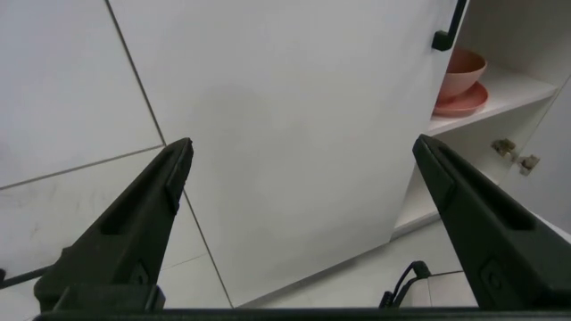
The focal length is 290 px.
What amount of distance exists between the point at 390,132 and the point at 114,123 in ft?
1.182

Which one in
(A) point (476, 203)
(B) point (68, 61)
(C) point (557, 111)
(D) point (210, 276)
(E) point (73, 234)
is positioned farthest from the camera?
(C) point (557, 111)

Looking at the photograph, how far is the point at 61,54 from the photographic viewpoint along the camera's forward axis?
8.92 inches

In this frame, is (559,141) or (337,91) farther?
(559,141)

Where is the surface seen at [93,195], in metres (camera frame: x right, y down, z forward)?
(-0.204, 0.033, 0.309)

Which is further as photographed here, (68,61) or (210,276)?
(210,276)

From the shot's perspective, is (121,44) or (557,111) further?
(557,111)

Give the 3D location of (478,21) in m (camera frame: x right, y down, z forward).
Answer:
(0.476, -0.349, 0.703)

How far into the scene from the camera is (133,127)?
0.282 metres

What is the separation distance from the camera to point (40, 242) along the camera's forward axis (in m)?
0.321

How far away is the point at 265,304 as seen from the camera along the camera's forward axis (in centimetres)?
68.4

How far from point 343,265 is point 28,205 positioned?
2.142 ft

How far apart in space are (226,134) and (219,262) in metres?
0.232

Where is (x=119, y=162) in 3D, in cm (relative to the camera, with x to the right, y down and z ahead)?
(-16.9, -0.2, 29.8)

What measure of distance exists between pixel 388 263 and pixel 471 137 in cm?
41.9

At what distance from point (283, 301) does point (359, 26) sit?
61.0 centimetres

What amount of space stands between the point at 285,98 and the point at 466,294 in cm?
42.2

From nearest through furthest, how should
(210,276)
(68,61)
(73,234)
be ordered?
(68,61)
(73,234)
(210,276)

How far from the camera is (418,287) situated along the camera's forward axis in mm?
478

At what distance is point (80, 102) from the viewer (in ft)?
0.826

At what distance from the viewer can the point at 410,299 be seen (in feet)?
1.556

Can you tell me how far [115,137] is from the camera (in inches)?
11.04

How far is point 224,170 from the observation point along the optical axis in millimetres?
354
